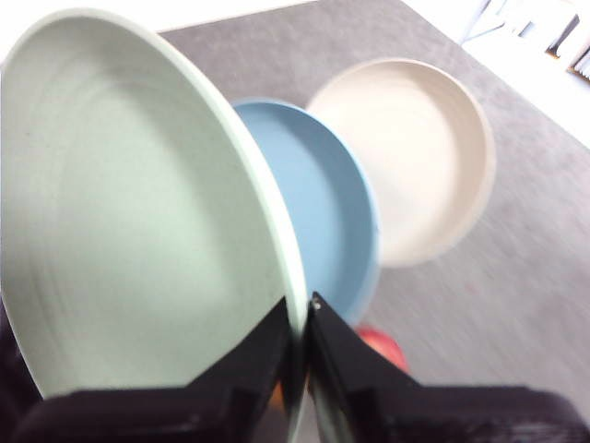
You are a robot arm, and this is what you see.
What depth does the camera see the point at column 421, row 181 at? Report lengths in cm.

About 41.3 cm.

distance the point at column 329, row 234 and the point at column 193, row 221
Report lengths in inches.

About 6.3 in.

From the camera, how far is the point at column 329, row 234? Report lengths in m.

About 0.307 m.

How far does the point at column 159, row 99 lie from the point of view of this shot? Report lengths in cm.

About 14.8 cm.

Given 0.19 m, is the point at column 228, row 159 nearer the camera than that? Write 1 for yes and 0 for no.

1

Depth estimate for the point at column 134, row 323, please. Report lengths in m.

About 0.189 m.

